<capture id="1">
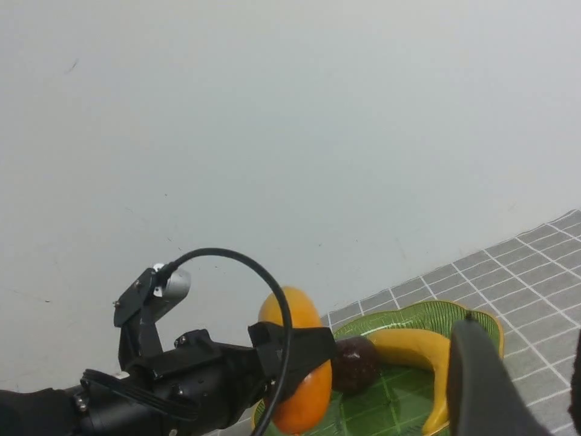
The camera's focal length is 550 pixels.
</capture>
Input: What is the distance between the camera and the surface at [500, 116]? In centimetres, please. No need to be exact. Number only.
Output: 74
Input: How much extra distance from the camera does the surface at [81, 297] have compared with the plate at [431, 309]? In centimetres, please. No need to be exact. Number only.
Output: 20
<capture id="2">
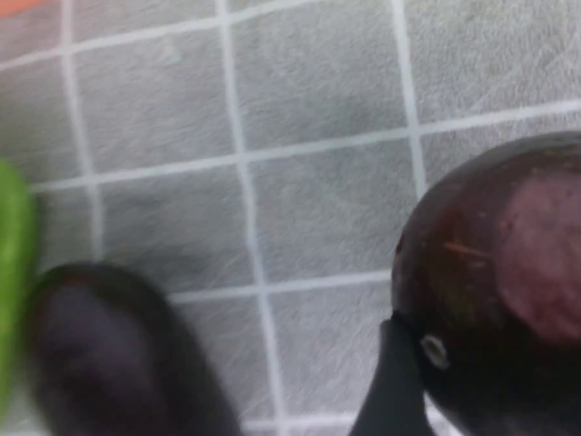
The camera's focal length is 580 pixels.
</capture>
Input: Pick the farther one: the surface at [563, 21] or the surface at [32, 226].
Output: surface at [32, 226]
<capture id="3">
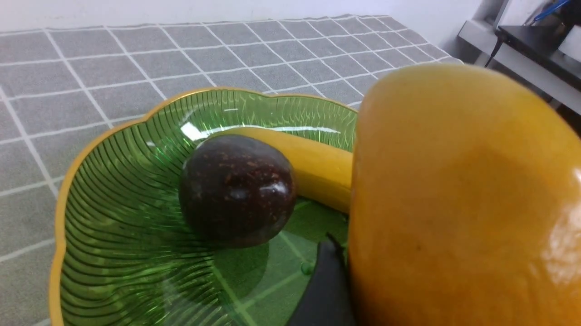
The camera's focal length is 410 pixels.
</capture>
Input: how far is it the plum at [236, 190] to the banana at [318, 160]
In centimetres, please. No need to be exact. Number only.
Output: 8
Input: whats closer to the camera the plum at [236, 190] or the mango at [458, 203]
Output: mango
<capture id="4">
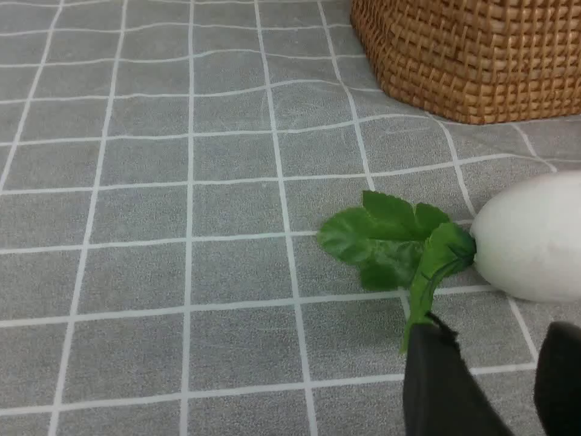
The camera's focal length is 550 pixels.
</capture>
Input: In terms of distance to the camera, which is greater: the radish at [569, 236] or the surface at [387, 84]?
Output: surface at [387, 84]
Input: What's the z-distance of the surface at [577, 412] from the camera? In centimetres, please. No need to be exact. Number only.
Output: 10
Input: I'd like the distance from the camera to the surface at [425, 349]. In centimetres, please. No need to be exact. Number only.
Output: 10
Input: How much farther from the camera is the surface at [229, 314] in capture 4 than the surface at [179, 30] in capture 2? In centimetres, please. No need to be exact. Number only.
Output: 6
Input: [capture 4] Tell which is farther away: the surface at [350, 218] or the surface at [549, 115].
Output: surface at [549, 115]
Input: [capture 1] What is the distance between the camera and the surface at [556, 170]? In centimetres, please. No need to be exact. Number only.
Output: 76
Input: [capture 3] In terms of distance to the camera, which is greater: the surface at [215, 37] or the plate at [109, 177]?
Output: surface at [215, 37]
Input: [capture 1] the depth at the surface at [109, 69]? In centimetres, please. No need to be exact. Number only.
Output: 70
